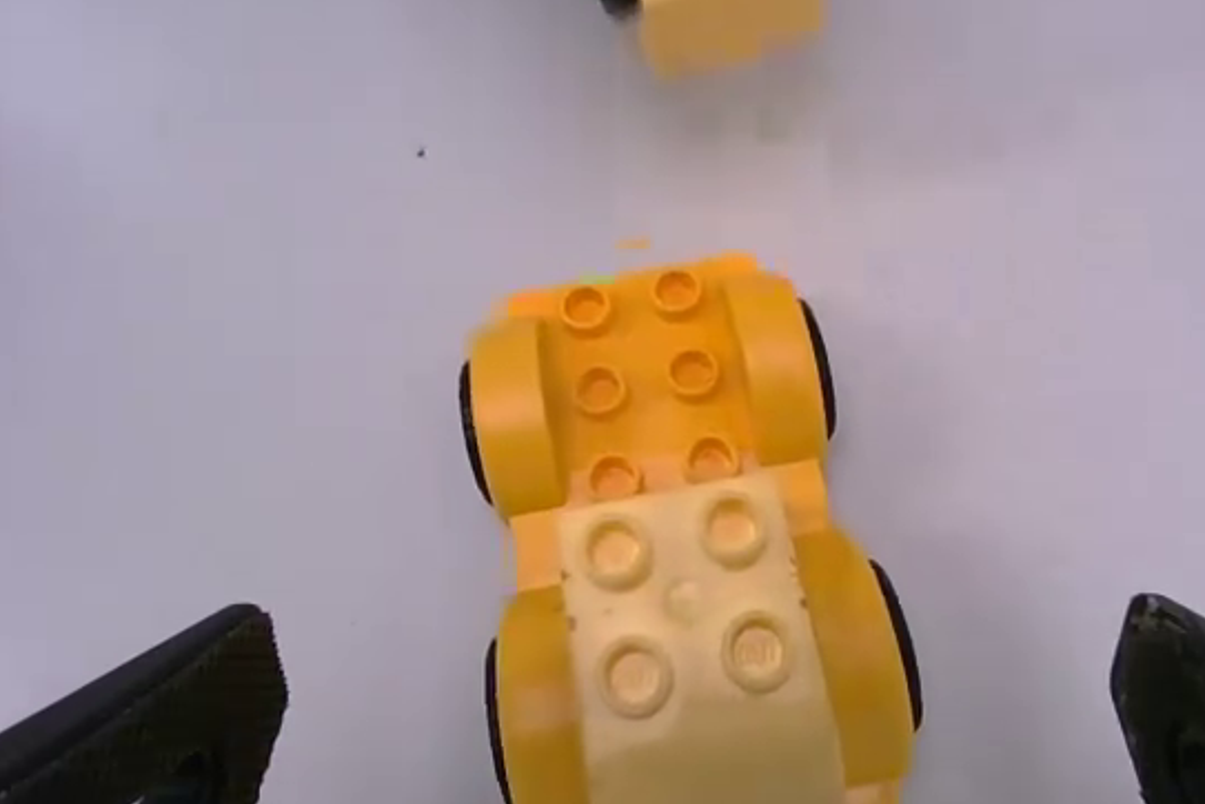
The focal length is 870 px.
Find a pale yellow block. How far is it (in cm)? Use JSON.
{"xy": [709, 720], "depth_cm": 10.9}
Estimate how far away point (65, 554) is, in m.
0.161
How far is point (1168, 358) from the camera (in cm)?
17.1
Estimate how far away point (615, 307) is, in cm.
15.6
